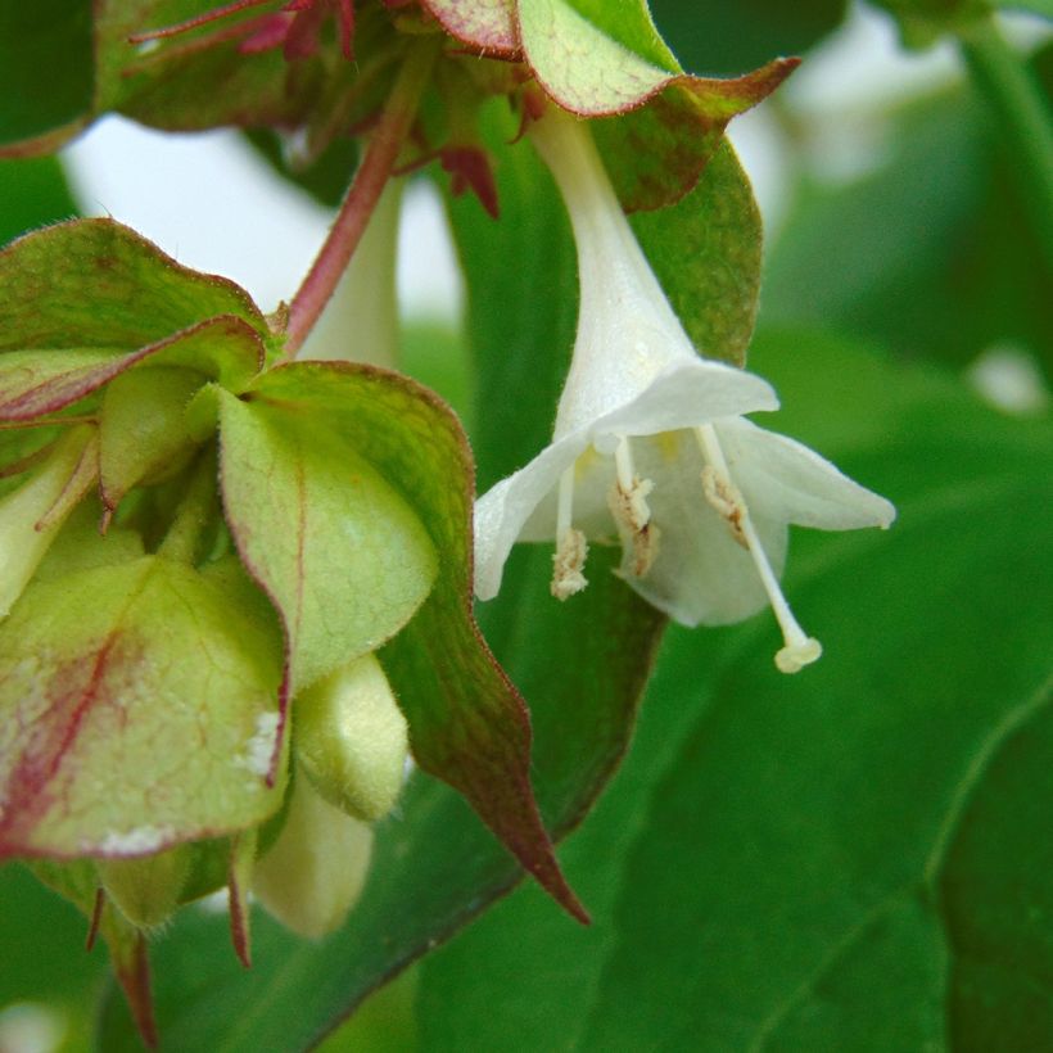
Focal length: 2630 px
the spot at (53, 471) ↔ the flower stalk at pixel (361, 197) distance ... 1.6 centimetres.
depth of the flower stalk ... 10.1 centimetres.
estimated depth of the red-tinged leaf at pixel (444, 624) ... 9.6 centimetres.
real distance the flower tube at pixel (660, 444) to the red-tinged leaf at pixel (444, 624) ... 1.4 centimetres.
